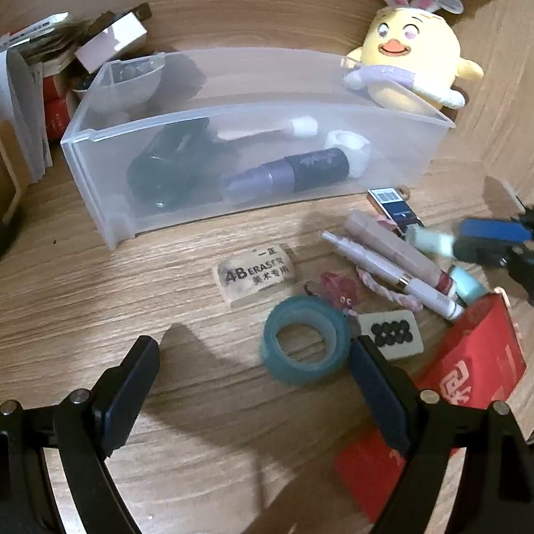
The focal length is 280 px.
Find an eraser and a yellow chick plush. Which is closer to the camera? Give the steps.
Eraser: pixel (255, 275), depth ≈ 14.0 cm
Yellow chick plush: pixel (409, 68), depth ≈ 24.2 cm
Depths: 14.0 < 24.2
Answer: eraser
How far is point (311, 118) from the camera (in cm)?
13.0
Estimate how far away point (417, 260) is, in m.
0.144
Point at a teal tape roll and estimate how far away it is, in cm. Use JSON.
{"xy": [305, 340], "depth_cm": 13.3}
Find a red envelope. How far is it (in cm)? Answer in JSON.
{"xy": [477, 362], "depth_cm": 9.6}
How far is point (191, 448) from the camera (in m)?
0.099
